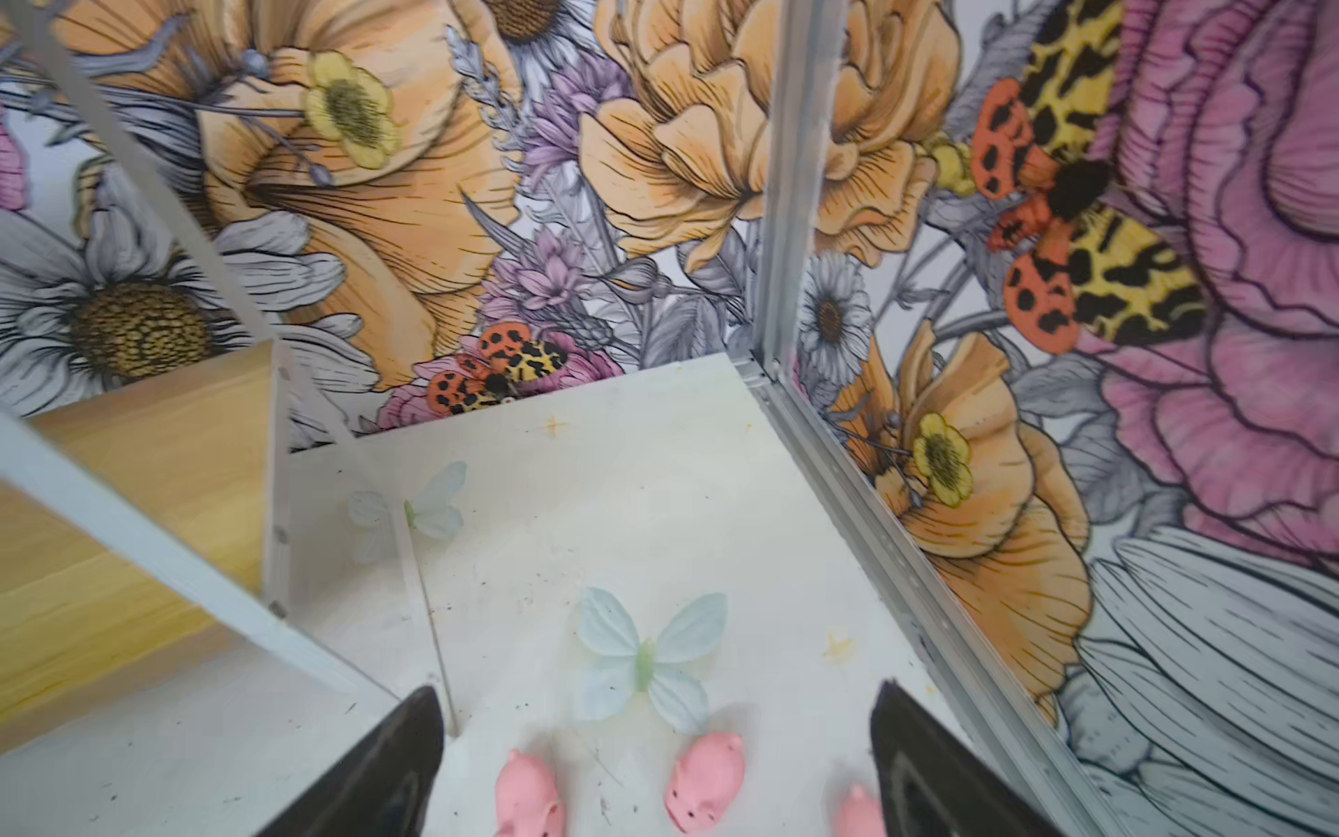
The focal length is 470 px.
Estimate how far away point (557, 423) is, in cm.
46.6
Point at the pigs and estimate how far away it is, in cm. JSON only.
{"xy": [528, 793], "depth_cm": 24.2}
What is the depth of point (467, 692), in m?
0.301
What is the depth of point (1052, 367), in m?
0.252
